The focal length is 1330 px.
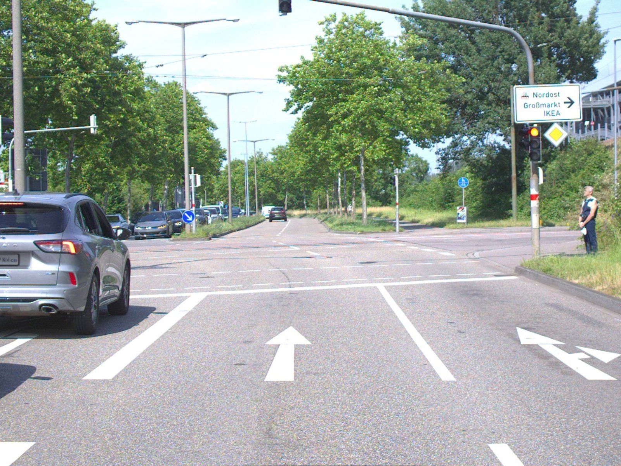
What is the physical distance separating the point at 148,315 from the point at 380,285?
6.89 metres

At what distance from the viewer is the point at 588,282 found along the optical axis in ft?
73.4

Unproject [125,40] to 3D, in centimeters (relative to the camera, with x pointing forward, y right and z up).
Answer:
(6779, -940, 972)

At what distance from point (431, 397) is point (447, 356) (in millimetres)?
2657

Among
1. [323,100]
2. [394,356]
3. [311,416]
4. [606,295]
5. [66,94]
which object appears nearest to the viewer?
[311,416]

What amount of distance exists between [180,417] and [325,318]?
8208 millimetres

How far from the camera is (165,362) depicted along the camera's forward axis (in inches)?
501

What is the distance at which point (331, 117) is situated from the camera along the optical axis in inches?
3134

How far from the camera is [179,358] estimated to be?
1324 centimetres

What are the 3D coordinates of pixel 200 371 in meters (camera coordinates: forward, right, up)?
(12.12, -1.00, -1.25)

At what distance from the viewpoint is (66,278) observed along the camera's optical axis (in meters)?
14.6

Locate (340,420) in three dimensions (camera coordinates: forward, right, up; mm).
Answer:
(9450, 213, -1323)

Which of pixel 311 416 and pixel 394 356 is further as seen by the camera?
pixel 394 356

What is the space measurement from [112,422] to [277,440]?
52.4 inches

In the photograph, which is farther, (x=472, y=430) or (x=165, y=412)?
(x=165, y=412)

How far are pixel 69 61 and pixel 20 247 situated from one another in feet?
171

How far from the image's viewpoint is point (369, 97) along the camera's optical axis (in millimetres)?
75171

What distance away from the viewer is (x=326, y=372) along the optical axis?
39.4 ft

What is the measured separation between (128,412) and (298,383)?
6.61 ft

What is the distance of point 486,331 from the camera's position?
628 inches

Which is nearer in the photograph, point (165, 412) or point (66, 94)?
point (165, 412)

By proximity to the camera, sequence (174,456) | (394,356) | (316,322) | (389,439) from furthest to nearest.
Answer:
1. (316,322)
2. (394,356)
3. (389,439)
4. (174,456)

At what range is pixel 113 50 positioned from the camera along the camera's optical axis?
66.7 meters
